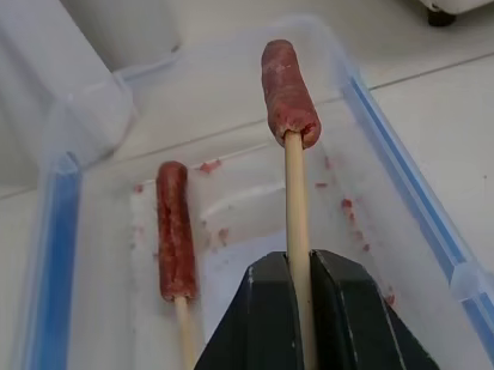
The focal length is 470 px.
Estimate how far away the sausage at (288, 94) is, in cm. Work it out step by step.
Real size ≈ 1.3 cm
Edge pixels: (265, 103), (306, 88)
Apparent size = √((306 - 265)² + (103 - 88)²) = 44 px
Distance = focal length · real size / apparent size = 470 · 1.3 / 44 = 13.9 cm
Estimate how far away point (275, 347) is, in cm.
6.5
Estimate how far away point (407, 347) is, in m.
0.07
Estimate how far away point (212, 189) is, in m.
0.26
